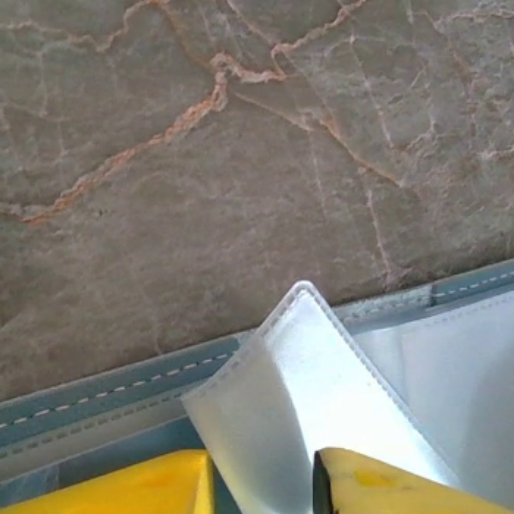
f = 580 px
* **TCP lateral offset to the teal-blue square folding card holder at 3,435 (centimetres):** left: 4
